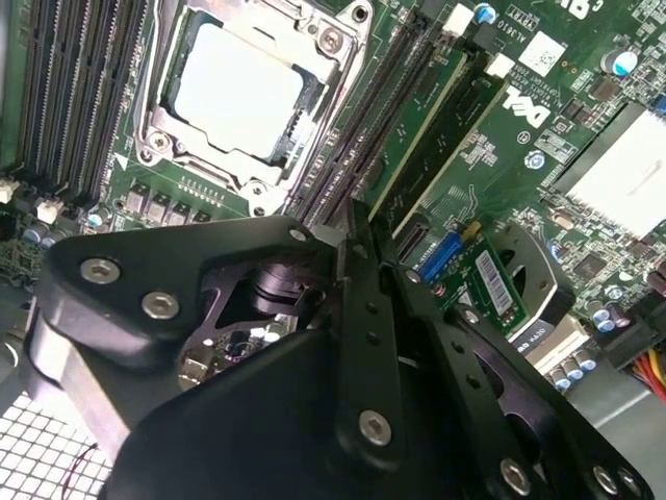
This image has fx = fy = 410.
how far the socket at (245, 88) from the surface at (19, 89)
(in cm) Tell me briefly.
They're about 9.9 centimetres apart.
am i right that the surface at (227, 401) is further from camera than the socket at (245, 88)
(yes/no)
no
In the actual world, the surface at (600, 344) is how far from the surface at (169, 366) (cm)? Tell me briefly.
About 22.9 centimetres apart.
Quick sanity check: the surface at (36, 348) more than 3 centimetres out from the camera? (yes/no)
yes
between the surface at (19, 89) and the surface at (600, 344) which is further from camera
Tell me briefly.
The surface at (600, 344) is further.
Is the surface at (169, 366) or the surface at (387, 74) the nearer one? Tell me briefly.
The surface at (169, 366).
Estimate how far from the lens the surface at (476, 434) is. (in cm) Tell me briefly.
I'd say 7.0 centimetres.
